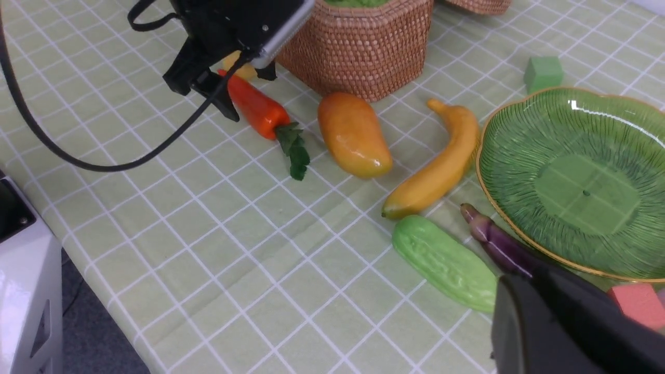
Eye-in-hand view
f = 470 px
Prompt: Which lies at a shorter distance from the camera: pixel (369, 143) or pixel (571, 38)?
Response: pixel (369, 143)

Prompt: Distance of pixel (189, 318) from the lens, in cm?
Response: roughly 43.7 cm

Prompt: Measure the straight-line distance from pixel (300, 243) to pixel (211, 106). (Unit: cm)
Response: roughly 24.0 cm

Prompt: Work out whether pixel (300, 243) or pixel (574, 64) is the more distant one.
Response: pixel (574, 64)

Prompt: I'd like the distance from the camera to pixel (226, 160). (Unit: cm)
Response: roughly 54.9 cm

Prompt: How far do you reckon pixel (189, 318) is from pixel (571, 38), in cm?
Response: roughly 62.6 cm

